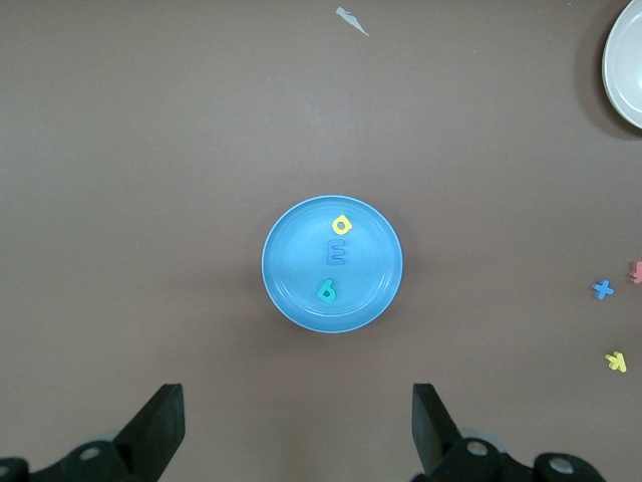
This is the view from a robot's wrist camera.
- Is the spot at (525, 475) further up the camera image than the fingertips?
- no
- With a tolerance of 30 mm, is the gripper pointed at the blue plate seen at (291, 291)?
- no
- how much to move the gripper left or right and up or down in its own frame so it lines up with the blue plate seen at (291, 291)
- left: 3.8 cm, then down: 4.0 cm
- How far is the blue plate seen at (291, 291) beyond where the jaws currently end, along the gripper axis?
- 39.9 cm
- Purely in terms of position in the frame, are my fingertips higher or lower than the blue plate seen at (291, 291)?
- lower
